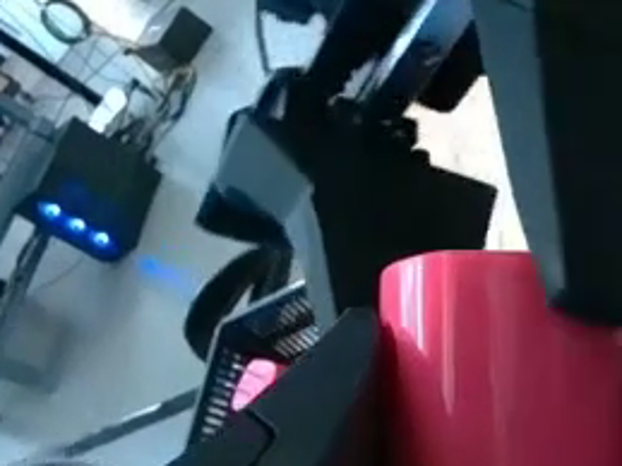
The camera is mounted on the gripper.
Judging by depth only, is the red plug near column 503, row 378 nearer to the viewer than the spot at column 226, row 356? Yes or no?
yes
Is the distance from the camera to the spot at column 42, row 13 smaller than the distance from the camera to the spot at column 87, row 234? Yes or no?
no
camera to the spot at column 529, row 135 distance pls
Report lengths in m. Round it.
Looks like 0.09 metres.
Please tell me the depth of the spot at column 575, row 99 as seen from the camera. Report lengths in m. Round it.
Around 0.09 metres.
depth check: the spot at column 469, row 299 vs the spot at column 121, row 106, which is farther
I think the spot at column 121, row 106.
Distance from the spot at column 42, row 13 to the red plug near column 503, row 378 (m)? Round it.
4.63 metres
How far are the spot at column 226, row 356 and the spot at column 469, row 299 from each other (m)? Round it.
Best guess: 0.46 metres.
